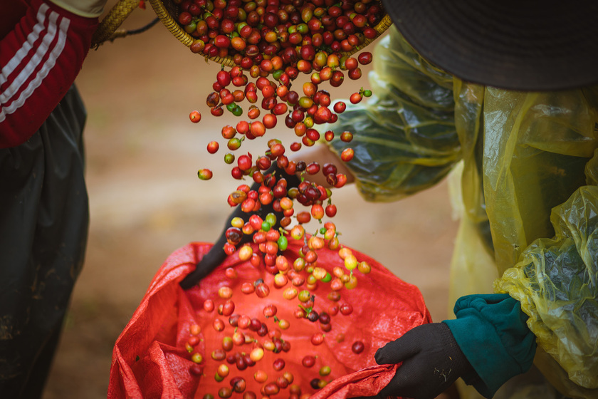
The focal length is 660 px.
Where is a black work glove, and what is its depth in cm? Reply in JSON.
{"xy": [221, 241], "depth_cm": 82.1}
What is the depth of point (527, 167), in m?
0.753
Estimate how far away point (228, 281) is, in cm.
82.4
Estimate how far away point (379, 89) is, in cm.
90.6
